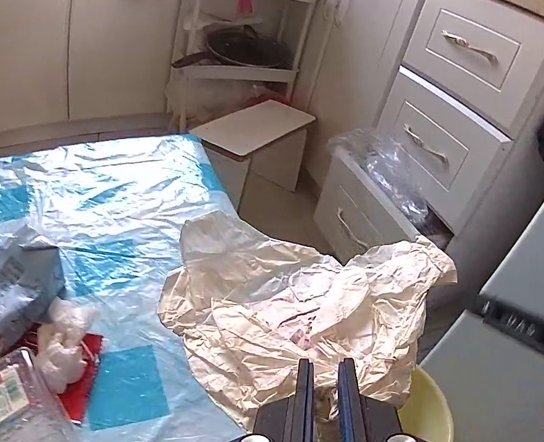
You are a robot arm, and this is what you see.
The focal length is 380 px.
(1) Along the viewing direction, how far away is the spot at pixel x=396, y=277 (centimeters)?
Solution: Roughly 16.8 cm from the viewpoint.
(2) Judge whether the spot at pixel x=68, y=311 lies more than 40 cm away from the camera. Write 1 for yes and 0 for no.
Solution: 0
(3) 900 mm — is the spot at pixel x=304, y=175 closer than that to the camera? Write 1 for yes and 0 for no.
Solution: 0
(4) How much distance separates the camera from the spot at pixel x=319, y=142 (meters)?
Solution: I'd estimate 1.109 m.
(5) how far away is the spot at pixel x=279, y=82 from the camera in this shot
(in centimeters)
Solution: The depth is 119.7 cm.
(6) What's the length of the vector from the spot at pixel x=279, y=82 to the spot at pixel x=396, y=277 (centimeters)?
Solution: That's roughly 113.8 cm.
